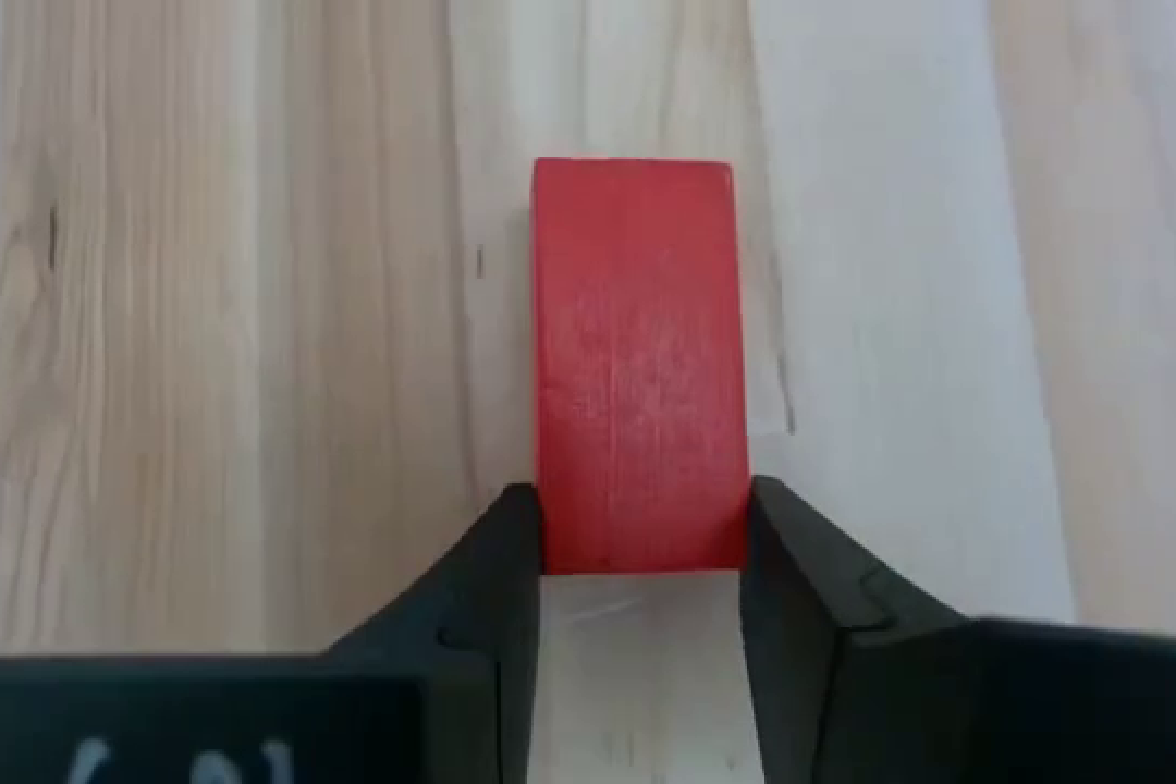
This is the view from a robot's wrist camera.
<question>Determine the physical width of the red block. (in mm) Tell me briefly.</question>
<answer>Something like 30 mm.</answer>
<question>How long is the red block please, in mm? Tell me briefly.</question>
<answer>It's 60 mm long.</answer>
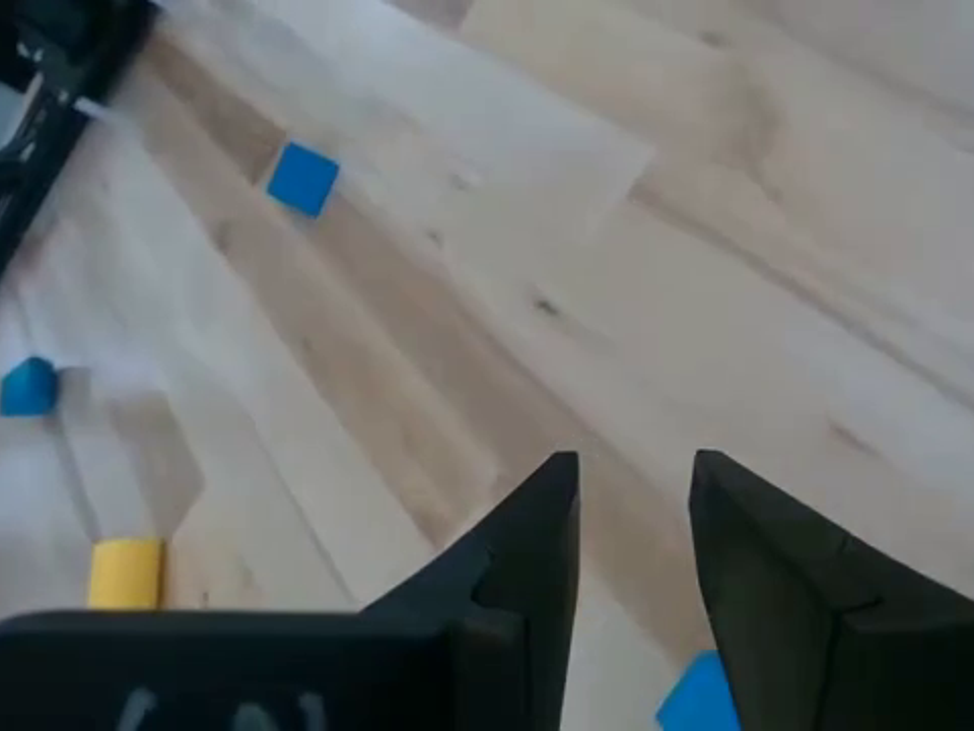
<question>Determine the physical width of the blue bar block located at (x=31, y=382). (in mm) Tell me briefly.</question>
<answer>Something like 38 mm.</answer>
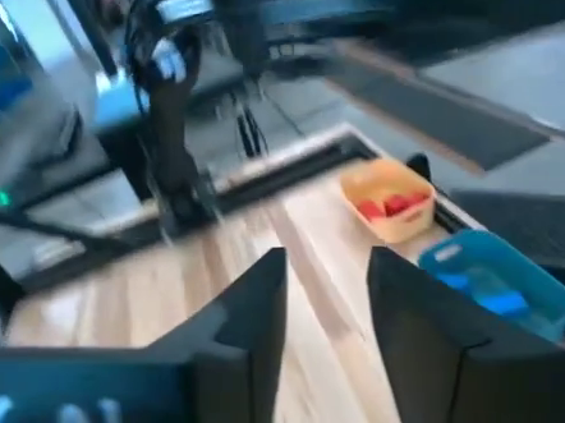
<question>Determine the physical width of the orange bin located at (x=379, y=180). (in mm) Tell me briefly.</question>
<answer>Something like 116 mm.</answer>
